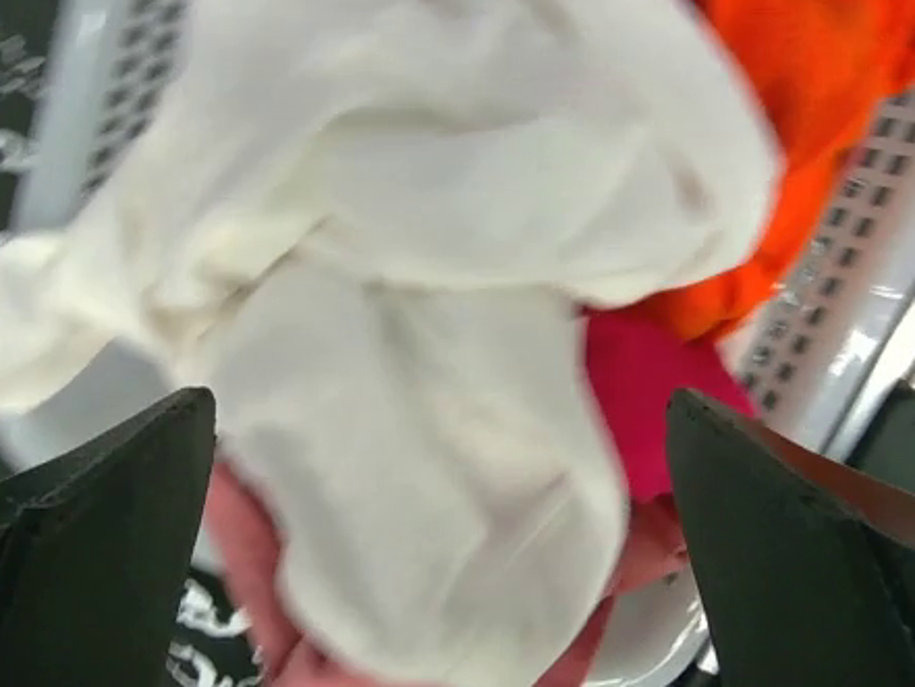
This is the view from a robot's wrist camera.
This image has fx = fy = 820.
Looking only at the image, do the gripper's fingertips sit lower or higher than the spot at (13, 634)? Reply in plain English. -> The gripper's fingertips are higher in the image.
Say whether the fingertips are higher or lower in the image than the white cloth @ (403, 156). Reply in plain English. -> The fingertips are lower in the image.
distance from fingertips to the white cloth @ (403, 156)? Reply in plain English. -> I'd put it at 0.069 meters.
